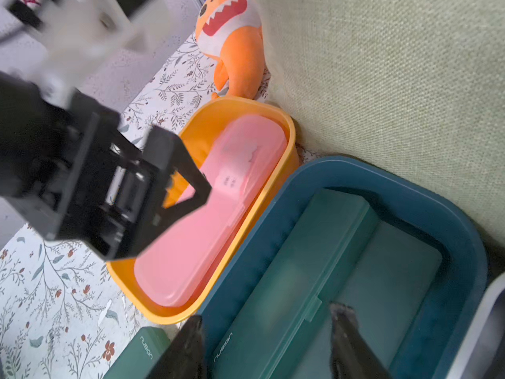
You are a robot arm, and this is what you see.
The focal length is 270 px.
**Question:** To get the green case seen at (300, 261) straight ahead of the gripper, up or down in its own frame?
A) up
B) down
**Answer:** B) down

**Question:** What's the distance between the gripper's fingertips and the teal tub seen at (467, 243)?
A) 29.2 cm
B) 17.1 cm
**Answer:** B) 17.1 cm

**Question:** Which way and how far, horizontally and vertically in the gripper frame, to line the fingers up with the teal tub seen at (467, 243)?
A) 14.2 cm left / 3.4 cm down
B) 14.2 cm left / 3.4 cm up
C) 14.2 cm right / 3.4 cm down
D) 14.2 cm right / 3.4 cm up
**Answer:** C) 14.2 cm right / 3.4 cm down

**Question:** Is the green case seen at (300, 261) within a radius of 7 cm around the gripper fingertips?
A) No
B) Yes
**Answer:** A) No

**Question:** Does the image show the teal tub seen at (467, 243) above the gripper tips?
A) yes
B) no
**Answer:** A) yes

